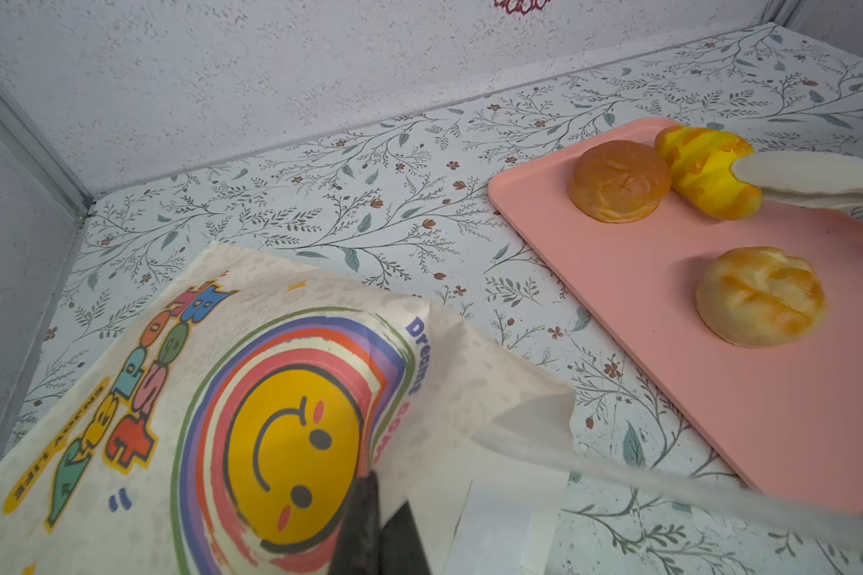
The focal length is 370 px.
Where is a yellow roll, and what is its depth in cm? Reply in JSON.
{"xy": [700, 166], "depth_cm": 35.9}
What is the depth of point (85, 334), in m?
0.391
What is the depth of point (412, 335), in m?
0.130
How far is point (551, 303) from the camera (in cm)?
34.6
